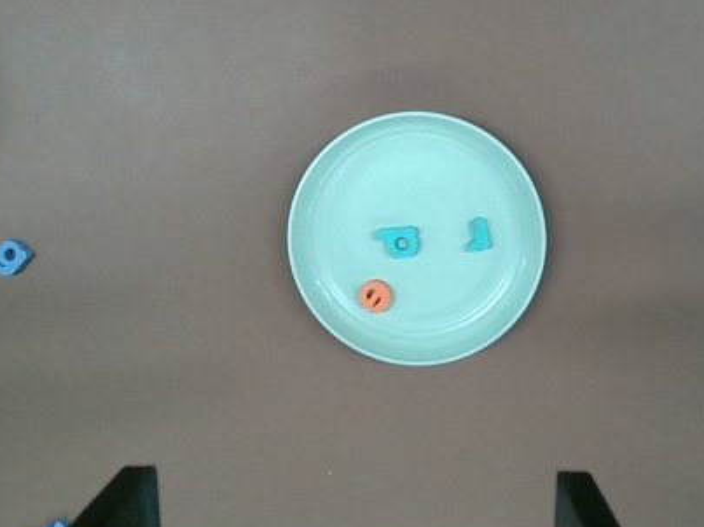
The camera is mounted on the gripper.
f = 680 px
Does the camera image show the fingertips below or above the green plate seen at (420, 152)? below
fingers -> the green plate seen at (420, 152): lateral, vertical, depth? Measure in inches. 0.9 inches to the right / 3.3 inches up / 14.7 inches forward
